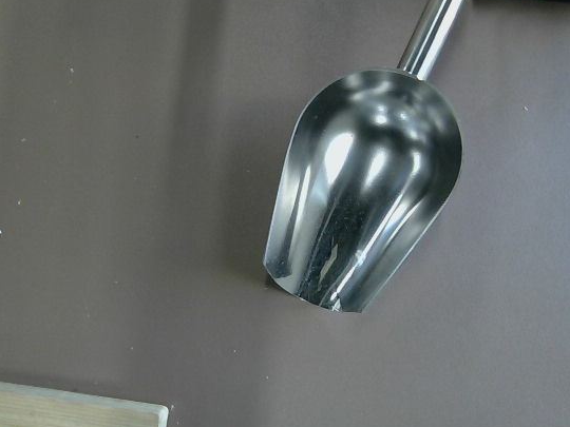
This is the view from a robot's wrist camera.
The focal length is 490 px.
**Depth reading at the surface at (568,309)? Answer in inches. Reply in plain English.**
Approximately 11.9 in.

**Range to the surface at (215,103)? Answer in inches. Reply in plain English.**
Somewhere near 12.8 in.

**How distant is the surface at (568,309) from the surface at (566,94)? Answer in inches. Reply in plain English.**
5.4 in

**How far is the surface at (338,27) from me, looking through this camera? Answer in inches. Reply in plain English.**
It's about 12.8 in away.

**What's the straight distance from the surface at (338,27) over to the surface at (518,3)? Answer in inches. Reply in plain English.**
Roughly 4.6 in.

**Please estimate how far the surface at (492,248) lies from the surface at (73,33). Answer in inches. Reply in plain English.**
About 12.3 in apart.

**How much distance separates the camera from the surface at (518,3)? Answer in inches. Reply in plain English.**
The surface at (518,3) sits about 12.5 in away.

